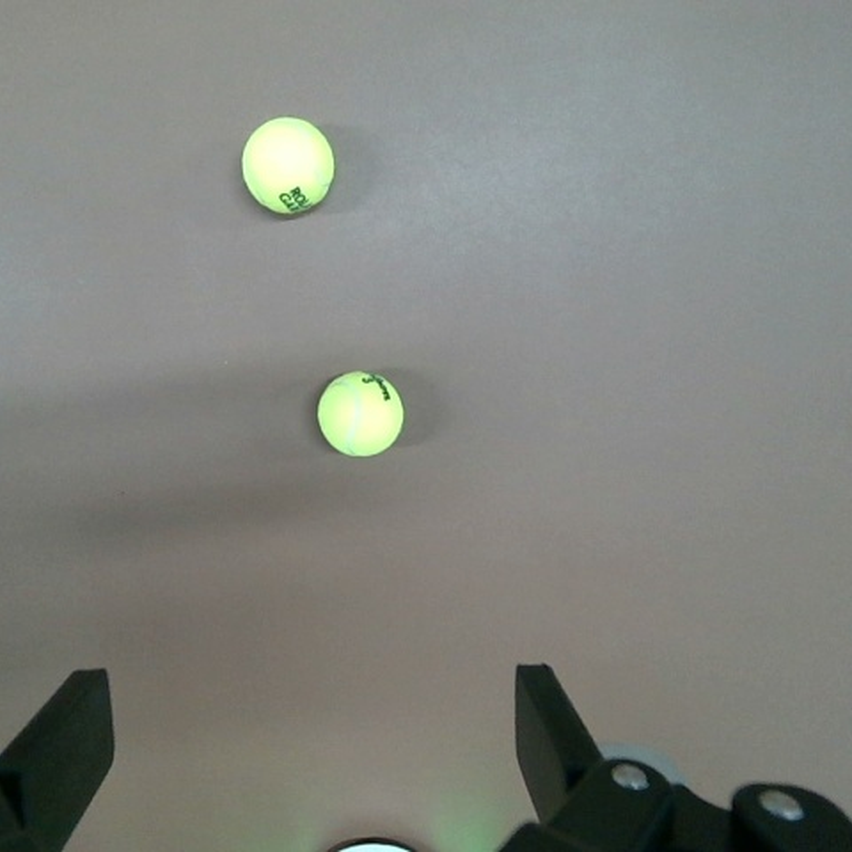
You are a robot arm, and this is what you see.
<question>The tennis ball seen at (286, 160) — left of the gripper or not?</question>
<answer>yes</answer>
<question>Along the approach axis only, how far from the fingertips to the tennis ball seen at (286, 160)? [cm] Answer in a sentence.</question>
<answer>Depth-wise, along the approach, the tennis ball seen at (286, 160) lies in front of the fingers by 33.9 cm.</answer>
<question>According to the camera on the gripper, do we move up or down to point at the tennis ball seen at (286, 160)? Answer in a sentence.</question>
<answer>For the jaws to point directly at the tennis ball seen at (286, 160), the camera frame direction is up.</answer>
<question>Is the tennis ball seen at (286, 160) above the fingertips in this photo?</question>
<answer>Yes.</answer>
